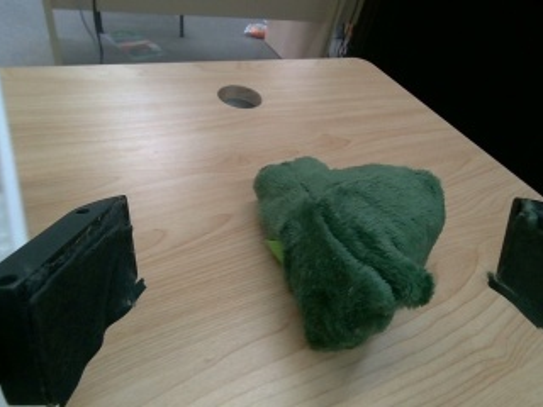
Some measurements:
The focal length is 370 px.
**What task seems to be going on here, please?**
A gripper seems to be getting ready to pick up a soft, fuzzy item from the table.

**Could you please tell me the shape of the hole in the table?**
It is round.

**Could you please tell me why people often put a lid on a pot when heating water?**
A lid keeps heat and steam in, so the water boils faster.

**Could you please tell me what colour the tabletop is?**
The tabletop is a light wood colour.

**Tell me: the spot at pixel (418, 158) or the plush toy located at (352, 243), which is nearer the camera?**
the plush toy located at (352, 243)

